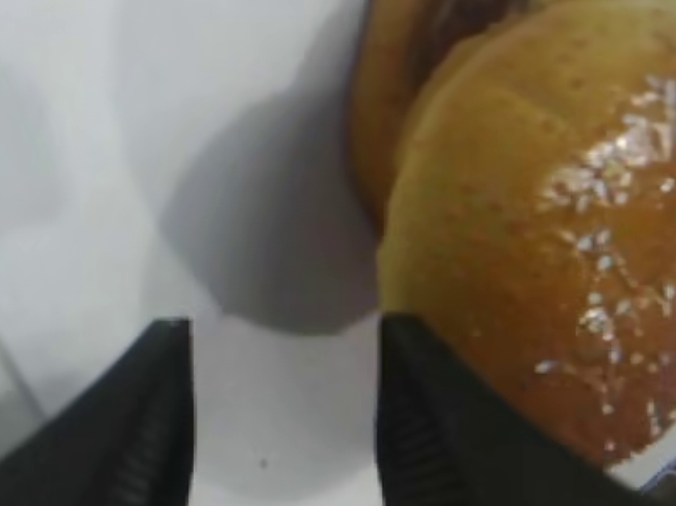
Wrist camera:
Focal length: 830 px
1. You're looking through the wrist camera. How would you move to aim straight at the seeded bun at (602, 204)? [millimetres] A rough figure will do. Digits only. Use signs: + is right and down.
(48, -26)
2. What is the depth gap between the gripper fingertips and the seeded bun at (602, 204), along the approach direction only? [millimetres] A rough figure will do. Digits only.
15
